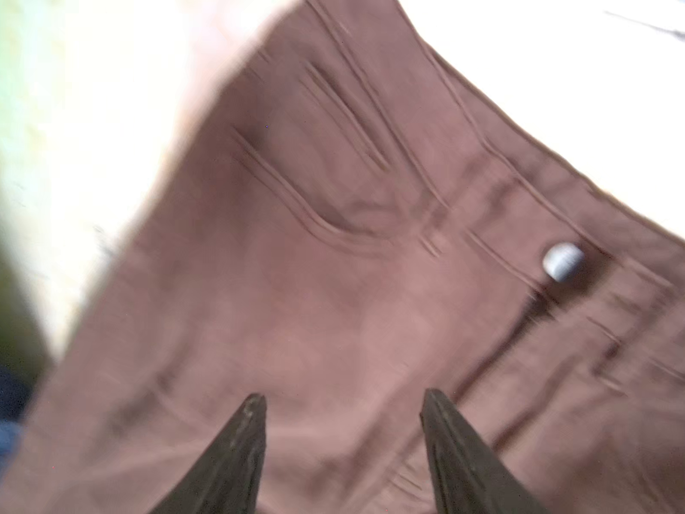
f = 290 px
Prompt: Range to the surface at (130, 61)? Give it in centimetres.
Response: 17.8 cm

Prompt: Compute the norm of the vector from the surface at (482, 147) to the surface at (130, 61). Give it in centimetres.
Response: 21.8 cm

Prompt: How distant is the surface at (363, 230) from the surface at (514, 341)? Give it in centimetres.
Response: 10.2 cm

Prompt: Find the depth of the surface at (73, 41). Give it in centimetres.
Response: 18.3 cm

Prompt: how far away is the surface at (363, 230) from the camera in this shot
Give it in centimetres.
Response: 16.6 cm

Prompt: How far does the surface at (583, 288) lie from the point of view of this shot? Give it in centimetres.
Response: 15.3 cm

